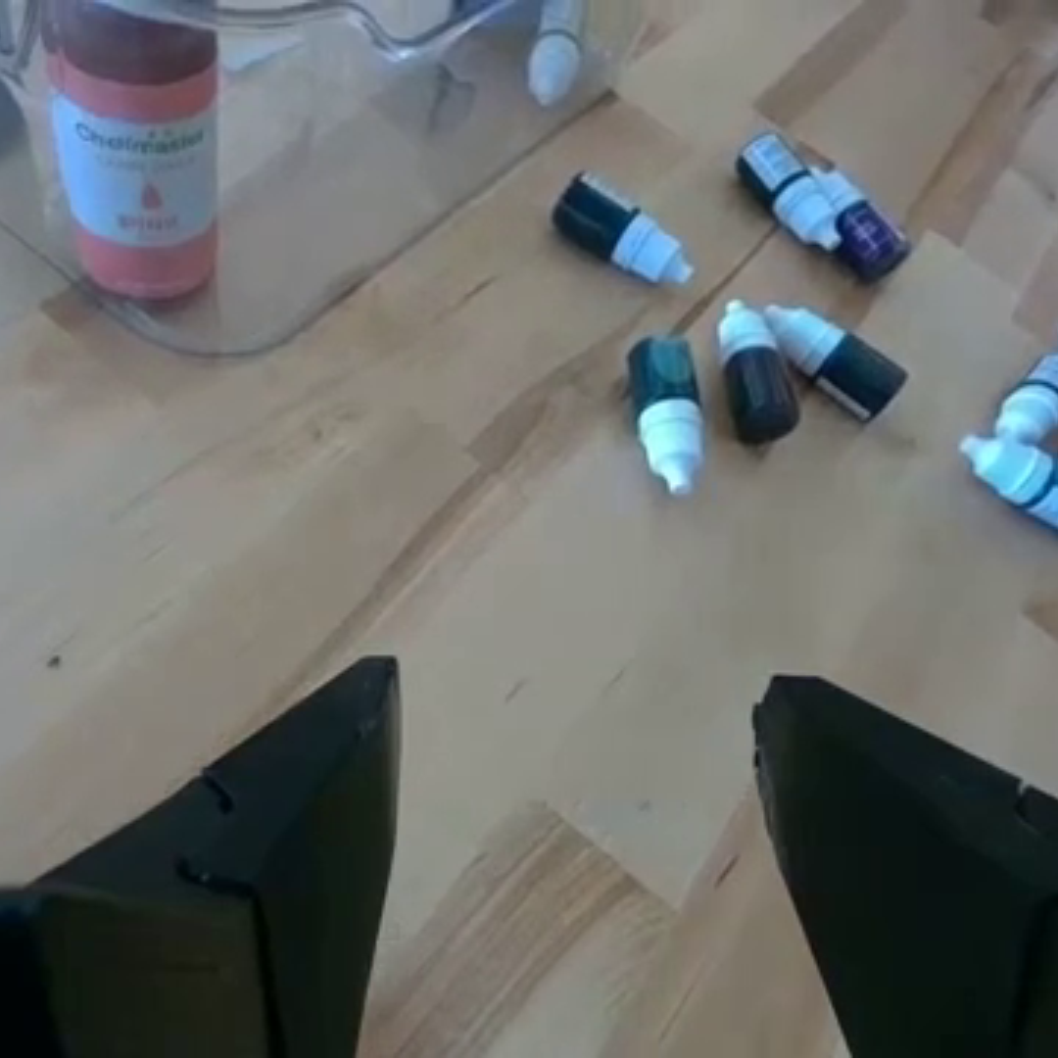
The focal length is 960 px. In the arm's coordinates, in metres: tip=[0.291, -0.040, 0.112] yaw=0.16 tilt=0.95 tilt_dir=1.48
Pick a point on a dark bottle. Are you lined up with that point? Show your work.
Dark bottle: pixel (765, 409)
Going straight down, the gripper lands at: (378, 896)
Error right in the picture ≈ 0.099 m
Error up in the picture ≈ 0.136 m
Picture right, in the arm's axes = (cos(yaw), sin(yaw)) = (cos(0.16), sin(0.16)) = (0.987, 0.159)
Picture up, in the arm's axes = (-sin(yaw), cos(yaw)) = (-0.159, 0.987)
Move = error right × picture right + error up × picture up = 0.099 × (0.987, 0.159) + 0.136 × (-0.159, 0.987) = (0.076, 0.150) m
New position = tip + move = (0.291, -0.040) + (0.076, 0.150) = (0.367, 0.110) m
Length of the move = √(0.076² + 0.150²) = 0.168 m
Lined up (within 0.02 m)? 0.168 ≥ 0.02, so no
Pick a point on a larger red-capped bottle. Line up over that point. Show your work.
Larger red-capped bottle: pixel (130, 63)
Going straight down, the gripper lands at: (378, 896)
Error right in the picture ≈ -0.079 m
Error up in the picture ≈ 0.145 m
Picture right, in the arm's axes = (cos(yaw), sin(yaw)) = (cos(0.16), sin(0.16)) = (0.987, 0.159)
Picture up, in the arm's axes = (-sin(yaw), cos(yaw)) = (-0.159, 0.987)
Move = error right × picture right + error up × picture up = -0.079 × (0.987, 0.159) + 0.145 × (-0.159, 0.987) = (-0.101, 0.131) m
New position = tip + move = (0.291, -0.040) + (-0.101, 0.131) = (0.190, 0.091) m
Length of the move = √((-0.101)² + 0.131²) = 0.165 m
Lined up to begin with (within 0.02 m)? 0.165 ≥ 0.02, so no
